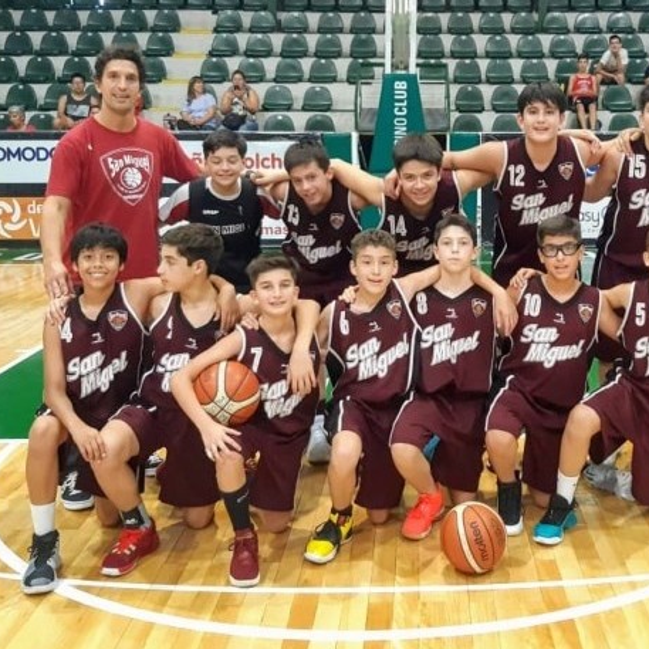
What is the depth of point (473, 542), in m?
3.168
